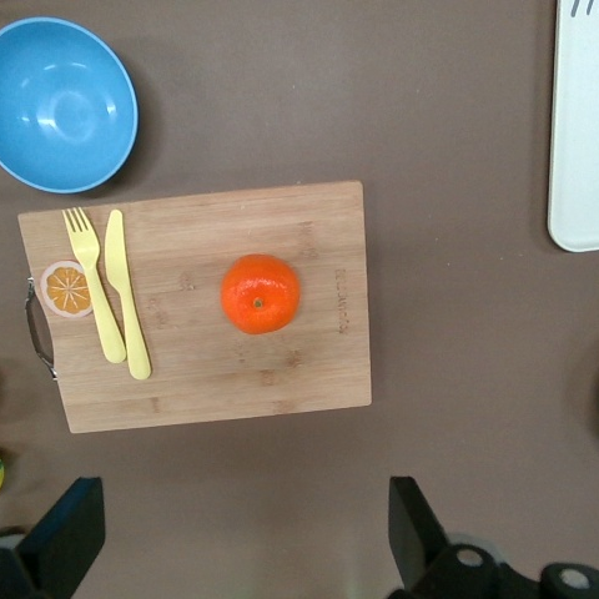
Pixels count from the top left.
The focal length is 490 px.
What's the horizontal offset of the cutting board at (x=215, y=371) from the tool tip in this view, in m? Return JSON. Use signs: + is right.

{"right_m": -0.057}

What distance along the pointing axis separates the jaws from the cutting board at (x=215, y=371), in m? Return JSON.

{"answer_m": 0.341}

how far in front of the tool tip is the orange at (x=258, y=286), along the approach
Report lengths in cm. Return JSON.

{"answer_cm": 26.6}

